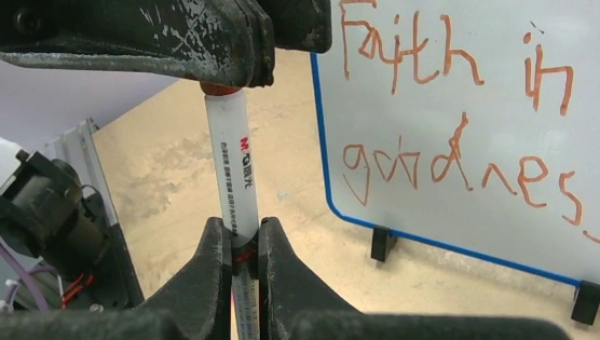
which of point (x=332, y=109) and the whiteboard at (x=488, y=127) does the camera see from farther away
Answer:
point (x=332, y=109)
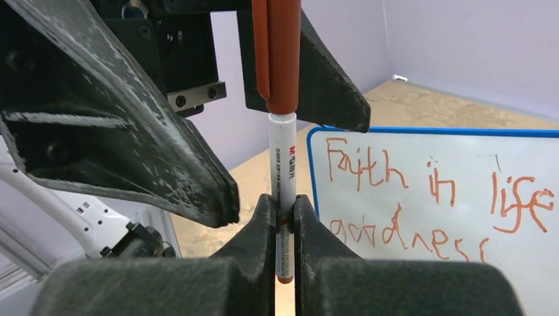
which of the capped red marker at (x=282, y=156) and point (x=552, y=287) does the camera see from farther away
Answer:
point (x=552, y=287)
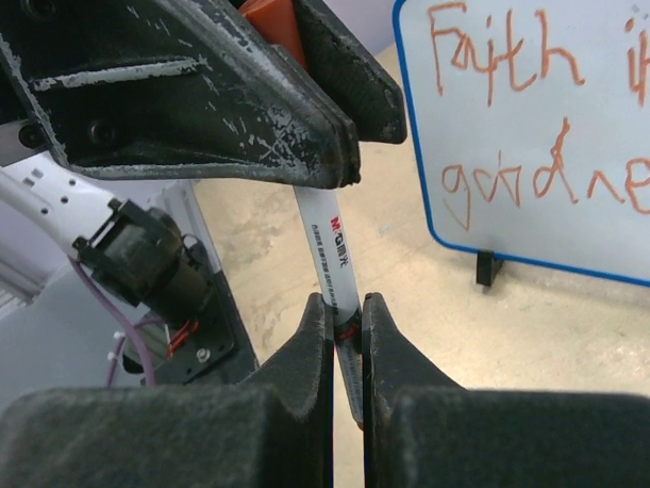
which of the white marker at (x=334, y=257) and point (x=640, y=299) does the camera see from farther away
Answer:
point (x=640, y=299)
